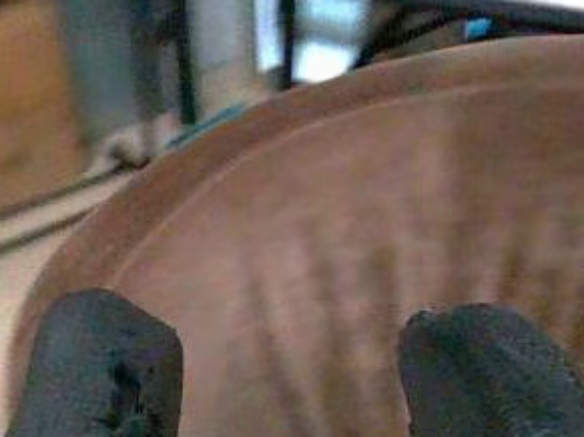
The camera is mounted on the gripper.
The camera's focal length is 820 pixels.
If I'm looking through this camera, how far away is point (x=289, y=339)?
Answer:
55.5 centimetres.
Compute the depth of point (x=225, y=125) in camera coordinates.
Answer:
59.5 centimetres.
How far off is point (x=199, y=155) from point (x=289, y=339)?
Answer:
14.3 centimetres.
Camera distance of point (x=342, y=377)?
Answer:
56.6 centimetres.
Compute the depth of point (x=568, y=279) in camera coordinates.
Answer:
52.7 centimetres.
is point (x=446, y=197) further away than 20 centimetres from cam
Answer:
Yes.
